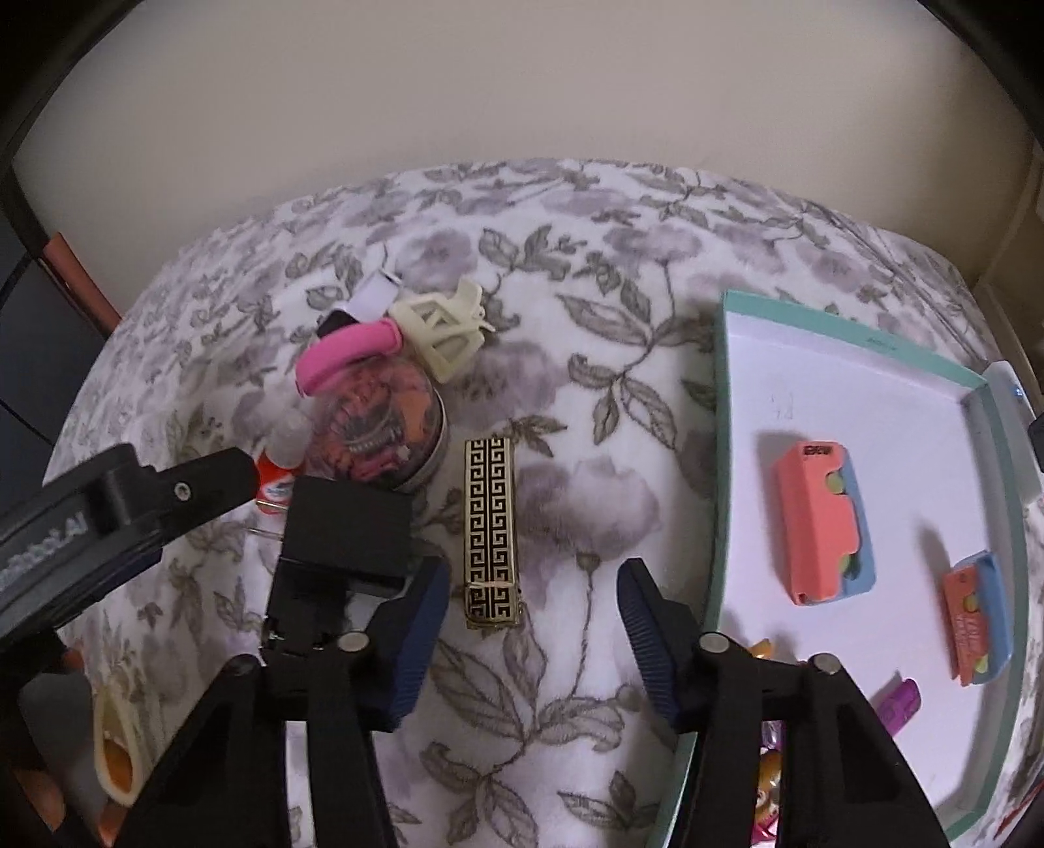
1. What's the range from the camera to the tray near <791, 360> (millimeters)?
184 mm
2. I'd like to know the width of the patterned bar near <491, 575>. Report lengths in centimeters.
2.0 cm
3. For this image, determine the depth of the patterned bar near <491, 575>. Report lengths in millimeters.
147 mm
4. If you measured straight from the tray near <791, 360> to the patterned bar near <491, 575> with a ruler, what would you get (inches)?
7.5 in
